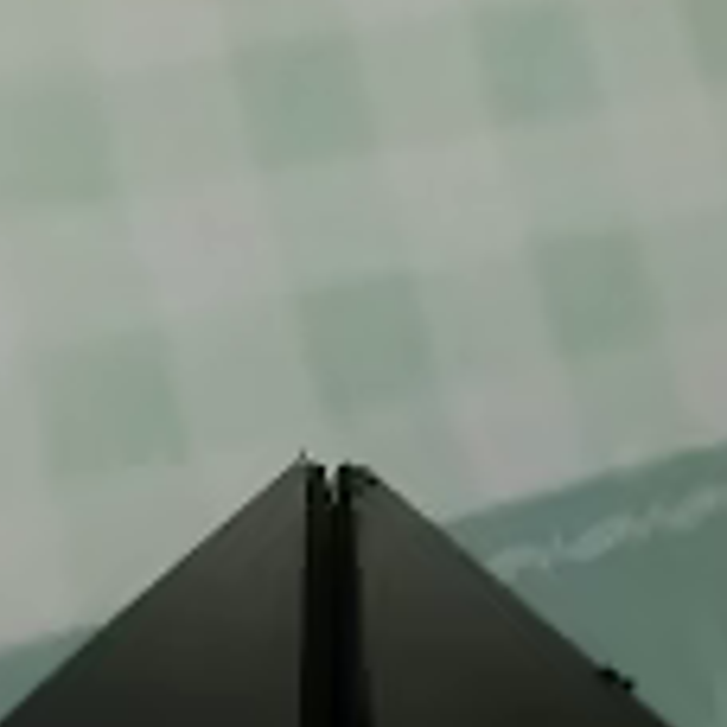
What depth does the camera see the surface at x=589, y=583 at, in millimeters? Around 451 millimeters.
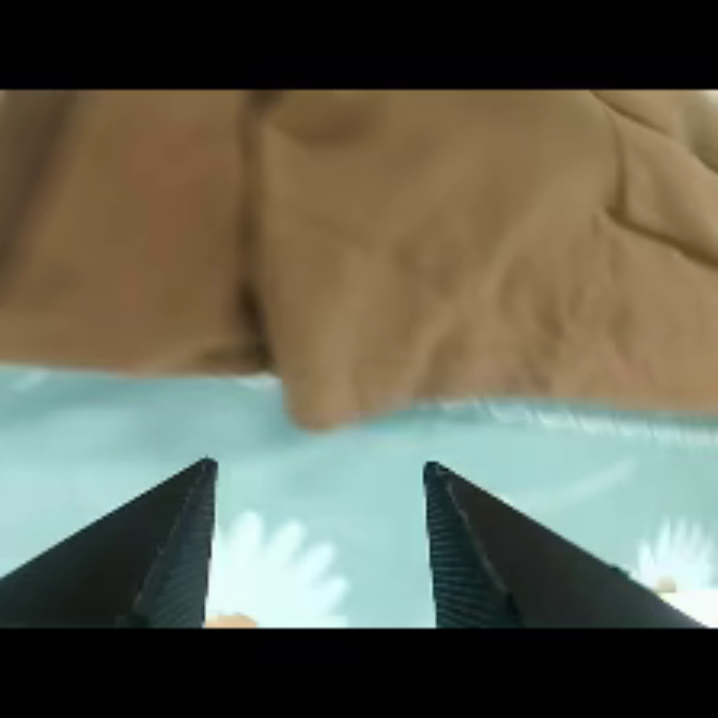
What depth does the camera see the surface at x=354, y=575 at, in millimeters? Around 324 millimeters.
